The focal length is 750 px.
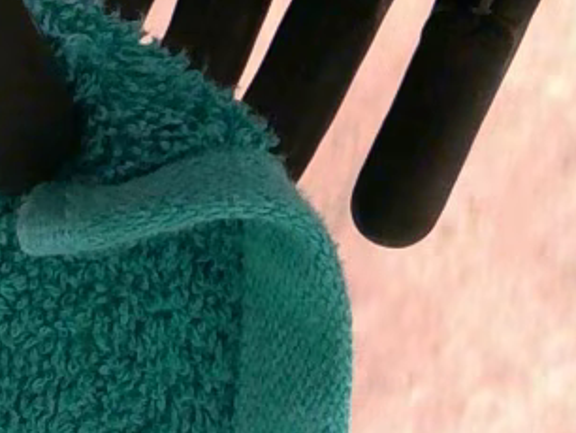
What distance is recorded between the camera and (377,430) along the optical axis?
62.2cm

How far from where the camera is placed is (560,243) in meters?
0.612

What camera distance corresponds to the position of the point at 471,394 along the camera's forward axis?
611mm

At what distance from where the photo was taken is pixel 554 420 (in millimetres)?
593

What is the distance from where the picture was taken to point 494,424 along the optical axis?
60.3 centimetres

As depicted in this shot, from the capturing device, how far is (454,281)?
24.75 inches

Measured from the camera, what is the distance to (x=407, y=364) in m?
0.628

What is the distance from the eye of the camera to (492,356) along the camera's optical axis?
613mm

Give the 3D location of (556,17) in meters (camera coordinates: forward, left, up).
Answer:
(0.637, -0.212, 0.160)

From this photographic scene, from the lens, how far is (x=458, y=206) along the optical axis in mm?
635

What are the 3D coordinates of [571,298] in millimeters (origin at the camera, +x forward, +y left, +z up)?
(604, -212, -62)
